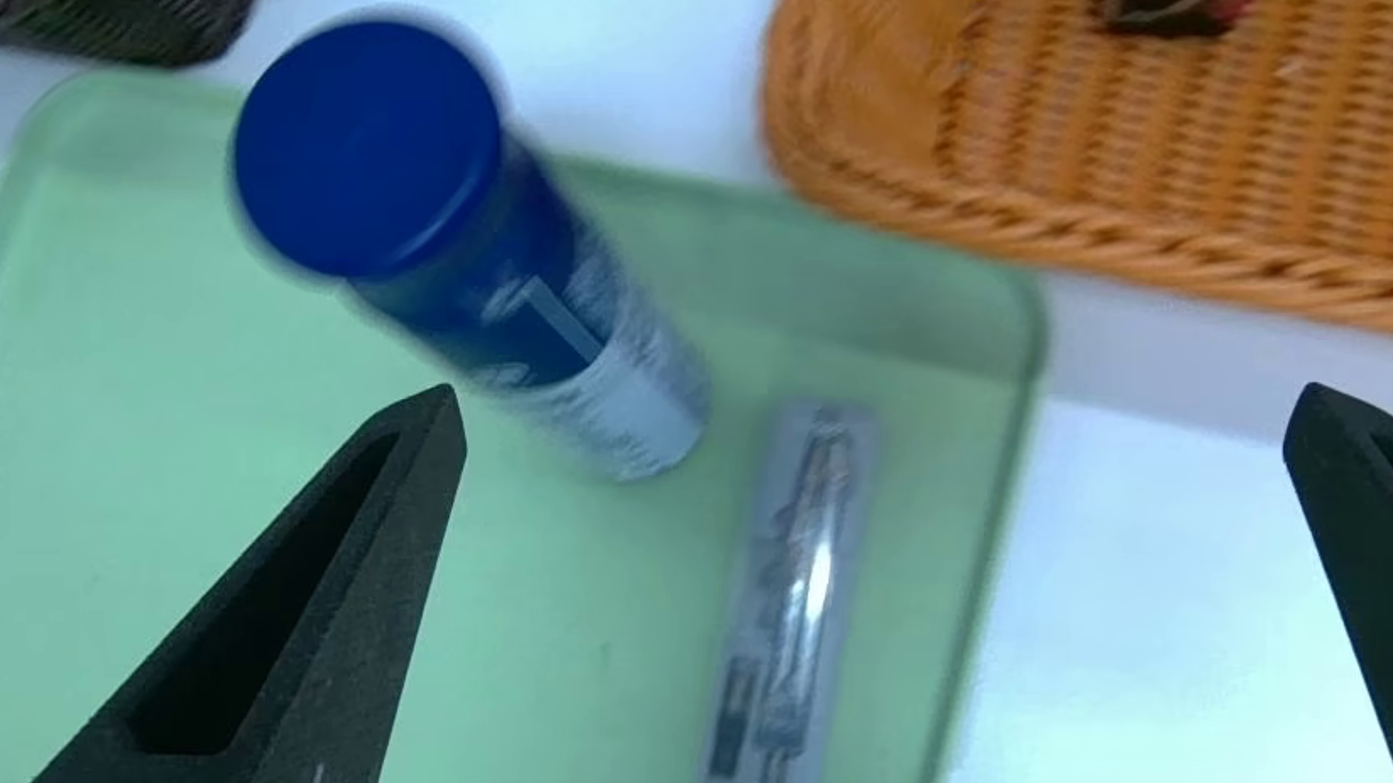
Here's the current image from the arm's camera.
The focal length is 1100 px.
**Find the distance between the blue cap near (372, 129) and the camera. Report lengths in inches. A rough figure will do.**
about 7 inches

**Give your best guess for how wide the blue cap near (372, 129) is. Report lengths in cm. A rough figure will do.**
about 5 centimeters

